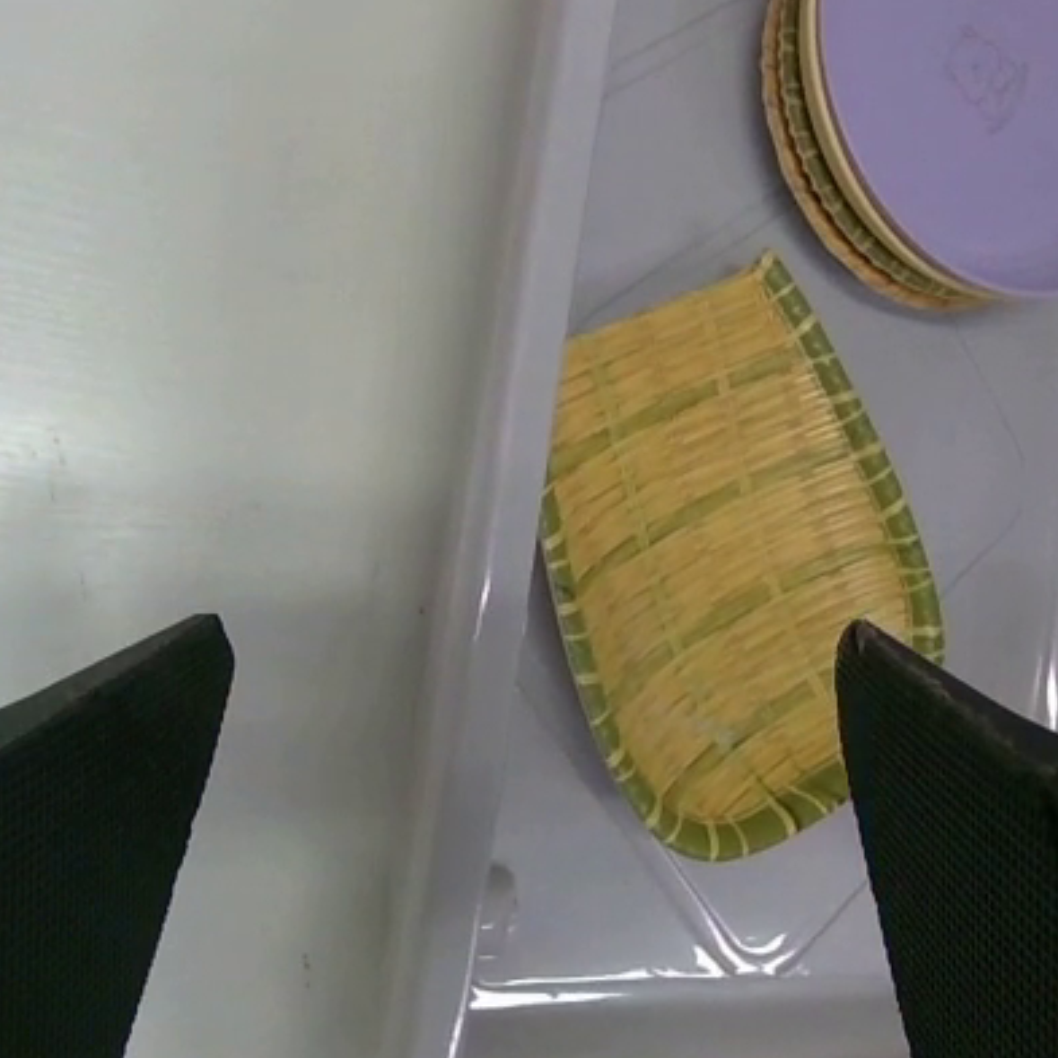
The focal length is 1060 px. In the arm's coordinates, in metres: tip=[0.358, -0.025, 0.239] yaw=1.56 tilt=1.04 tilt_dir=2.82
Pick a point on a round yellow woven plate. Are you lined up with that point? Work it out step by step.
Round yellow woven plate: pixel (822, 117)
Spot straight below the gripper: (235, 615)
Gap right in the image ≈ 0.197 m
Gap up in the image ≈ 0.190 m
Image right, in the arm's axes = (cos(yaw), sin(yaw)) = (cos(1.56), sin(1.56)) = (0.011, 1.000)
Image up, in the arm's axes = (-sin(yaw), cos(yaw)) = (-1.000, 0.011)
Move = gap right * image right + gap up * image up = 0.197 * (0.011, 1.000) + 0.190 * (-1.000, 0.011) = (-0.188, 0.199) m
New position = tip + move = (0.358, -0.025) + (-0.188, 0.199) = (0.170, 0.174) m
Distance to move = sqrt((-0.188)^2 + 0.199^2) = 0.274 m
Lined up (within 0.02 m)? 0.274 >= 0.02, so no
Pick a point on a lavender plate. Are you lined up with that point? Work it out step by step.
Lavender plate: pixel (1008, 60)
Spot straight below the gripper: (235, 615)
Gap right in the image ≈ 0.302 m
Gap up in the image ≈ 0.241 m
Image right, in the arm's axes = (cos(yaw), sin(yaw)) = (cos(1.56), sin(1.56)) = (0.011, 1.000)
Image up, in the arm's axes = (-sin(yaw), cos(yaw)) = (-1.000, 0.011)
Move = gap right * image right + gap up * image up = 0.302 * (0.011, 1.000) + 0.241 * (-1.000, 0.011) = (-0.238, 0.305) m
New position = tip + move = (0.358, -0.025) + (-0.238, 0.305) = (0.120, 0.280) m
Distance to move = sqrt((-0.238)^2 + 0.305^2) = 0.387 m
Lined up (within 0.02 m)? 0.387 >= 0.02, so no
